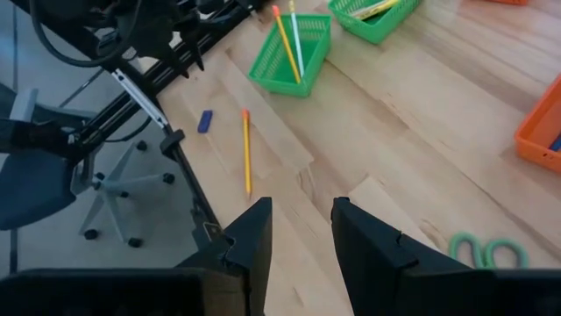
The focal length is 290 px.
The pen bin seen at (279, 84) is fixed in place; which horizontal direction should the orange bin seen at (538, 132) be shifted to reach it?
left
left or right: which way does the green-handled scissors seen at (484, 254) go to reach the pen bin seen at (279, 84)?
left
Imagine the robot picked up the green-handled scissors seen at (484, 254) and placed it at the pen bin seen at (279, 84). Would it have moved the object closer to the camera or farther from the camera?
farther
